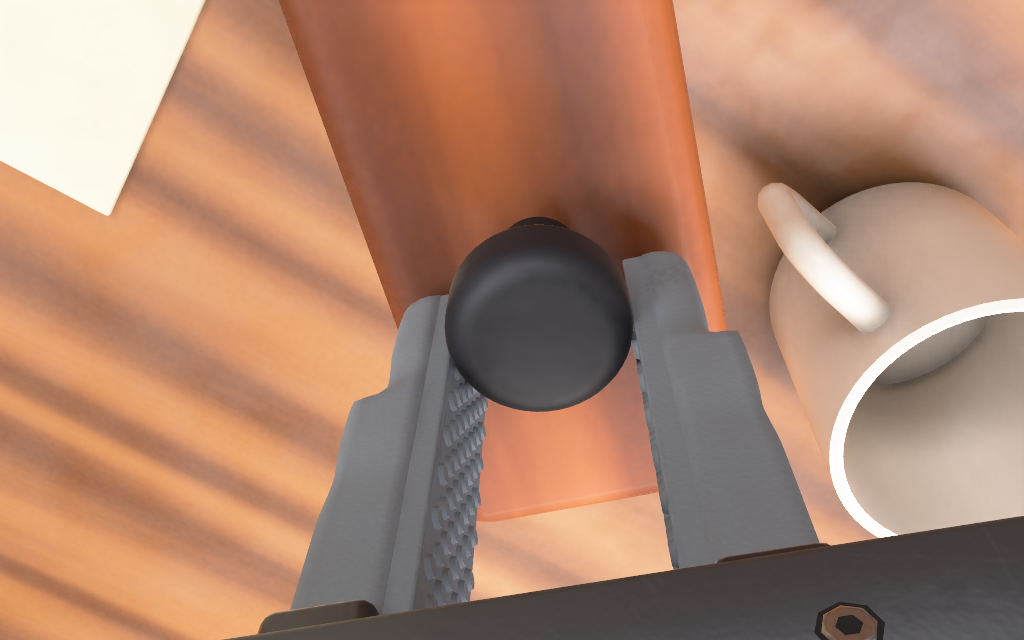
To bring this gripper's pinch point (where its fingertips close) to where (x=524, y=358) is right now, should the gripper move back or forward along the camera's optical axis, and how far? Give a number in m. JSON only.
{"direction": "back", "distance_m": 0.026}

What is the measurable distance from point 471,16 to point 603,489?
0.311 feet

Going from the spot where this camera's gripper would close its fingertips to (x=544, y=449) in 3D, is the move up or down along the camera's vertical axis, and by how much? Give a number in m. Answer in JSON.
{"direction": "down", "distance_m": 0.025}

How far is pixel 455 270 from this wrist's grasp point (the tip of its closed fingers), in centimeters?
1.9

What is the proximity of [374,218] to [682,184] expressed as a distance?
52 millimetres

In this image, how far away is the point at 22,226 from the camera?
35.2 centimetres

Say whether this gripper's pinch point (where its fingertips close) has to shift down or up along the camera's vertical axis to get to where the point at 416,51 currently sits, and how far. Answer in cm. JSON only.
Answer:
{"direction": "up", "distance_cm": 4.2}

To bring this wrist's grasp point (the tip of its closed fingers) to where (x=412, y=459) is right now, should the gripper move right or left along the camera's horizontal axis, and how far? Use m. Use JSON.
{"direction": "left", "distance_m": 0.020}

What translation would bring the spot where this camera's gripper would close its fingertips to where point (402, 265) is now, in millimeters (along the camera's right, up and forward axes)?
(-26, 10, 0)

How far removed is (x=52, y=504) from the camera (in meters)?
0.418

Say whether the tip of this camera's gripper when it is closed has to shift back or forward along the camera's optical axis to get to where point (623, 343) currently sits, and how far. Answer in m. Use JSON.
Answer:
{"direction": "back", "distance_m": 0.027}

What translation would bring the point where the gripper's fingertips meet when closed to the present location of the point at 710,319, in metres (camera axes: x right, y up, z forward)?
(0.029, 0.001, 0.005)

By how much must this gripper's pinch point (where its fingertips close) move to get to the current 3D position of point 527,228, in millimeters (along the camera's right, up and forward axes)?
(-5, 14, -26)

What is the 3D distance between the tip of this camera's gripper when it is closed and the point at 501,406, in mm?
23

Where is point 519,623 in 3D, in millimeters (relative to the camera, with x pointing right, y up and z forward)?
(1, -24, 76)

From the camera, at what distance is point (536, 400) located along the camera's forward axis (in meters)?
0.142

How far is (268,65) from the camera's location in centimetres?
32.1

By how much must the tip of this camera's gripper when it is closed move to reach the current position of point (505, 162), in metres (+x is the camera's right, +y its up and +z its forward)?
(-0.008, 0.027, -0.009)

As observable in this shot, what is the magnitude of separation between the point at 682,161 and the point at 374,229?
2.09 inches

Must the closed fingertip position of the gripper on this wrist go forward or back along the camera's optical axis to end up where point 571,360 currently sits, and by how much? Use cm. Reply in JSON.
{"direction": "back", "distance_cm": 2.6}
